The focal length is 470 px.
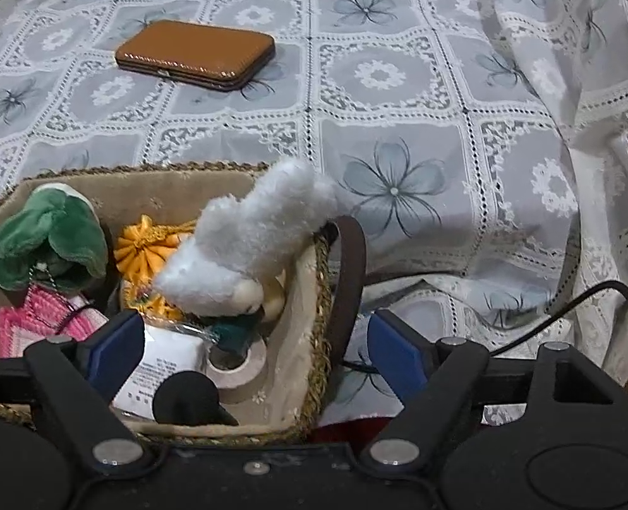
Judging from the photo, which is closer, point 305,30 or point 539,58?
point 539,58

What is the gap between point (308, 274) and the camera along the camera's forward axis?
9.98 inches

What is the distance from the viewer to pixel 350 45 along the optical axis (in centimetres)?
41.5

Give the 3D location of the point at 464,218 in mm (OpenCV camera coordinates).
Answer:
(101, -22, 306)

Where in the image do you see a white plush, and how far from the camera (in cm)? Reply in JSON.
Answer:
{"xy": [239, 241], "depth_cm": 24.3}

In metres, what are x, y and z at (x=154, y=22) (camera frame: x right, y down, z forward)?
(-0.164, -0.242, 0.430)

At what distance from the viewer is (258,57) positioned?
1.247 feet

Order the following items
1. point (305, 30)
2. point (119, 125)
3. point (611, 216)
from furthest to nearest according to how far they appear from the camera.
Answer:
point (305, 30) → point (119, 125) → point (611, 216)

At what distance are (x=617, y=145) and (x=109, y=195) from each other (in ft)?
1.20

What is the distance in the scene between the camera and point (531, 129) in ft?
1.06

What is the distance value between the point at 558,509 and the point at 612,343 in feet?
1.18

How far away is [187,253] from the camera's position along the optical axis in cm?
24.8

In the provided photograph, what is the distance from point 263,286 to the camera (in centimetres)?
26.6

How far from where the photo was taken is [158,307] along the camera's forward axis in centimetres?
28.9

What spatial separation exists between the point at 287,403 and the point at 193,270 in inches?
3.34

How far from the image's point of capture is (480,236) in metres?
0.31

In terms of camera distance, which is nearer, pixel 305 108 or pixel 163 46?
pixel 305 108
